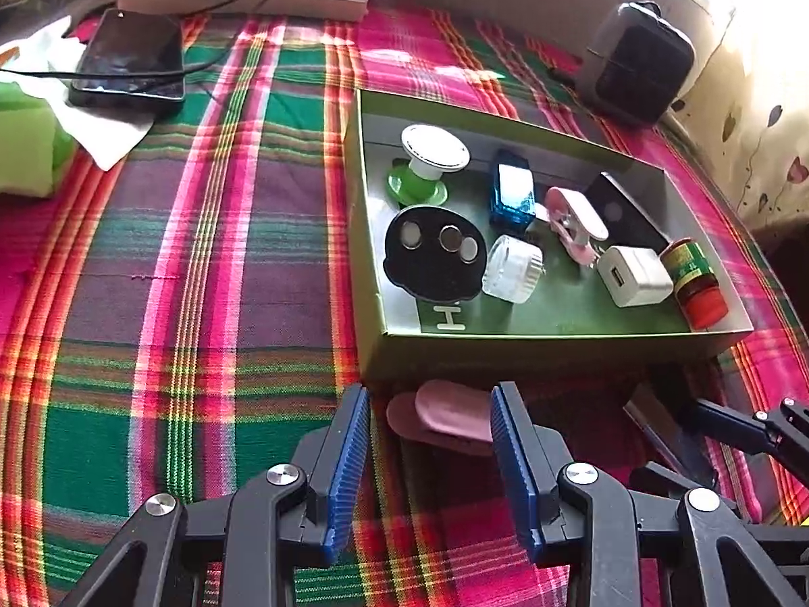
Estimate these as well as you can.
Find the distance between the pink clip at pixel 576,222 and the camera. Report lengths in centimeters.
It's roughly 22.7 cm from the lens.
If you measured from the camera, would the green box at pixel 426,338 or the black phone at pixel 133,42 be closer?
It's the green box.
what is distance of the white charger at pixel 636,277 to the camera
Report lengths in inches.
Looks like 8.2 in.
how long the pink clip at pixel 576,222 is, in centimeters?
It measures roughly 4.8 cm.
